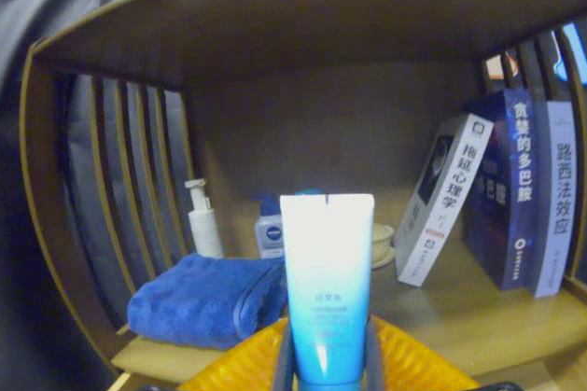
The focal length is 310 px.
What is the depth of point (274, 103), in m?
0.49
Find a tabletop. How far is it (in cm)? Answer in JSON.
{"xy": [474, 324], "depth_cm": 27.0}
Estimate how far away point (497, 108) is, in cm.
28.5
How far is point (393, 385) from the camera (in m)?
0.08
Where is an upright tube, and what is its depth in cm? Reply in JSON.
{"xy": [327, 295], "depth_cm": 11.5}
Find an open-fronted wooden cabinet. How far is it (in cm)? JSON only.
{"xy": [325, 6], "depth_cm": 23.5}
